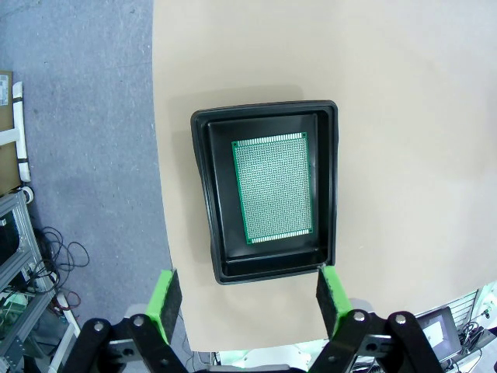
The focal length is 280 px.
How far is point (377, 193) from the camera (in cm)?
32.0
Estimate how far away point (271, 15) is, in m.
0.246
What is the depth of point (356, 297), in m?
0.371
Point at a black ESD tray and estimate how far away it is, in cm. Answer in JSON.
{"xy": [238, 262], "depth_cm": 32.0}
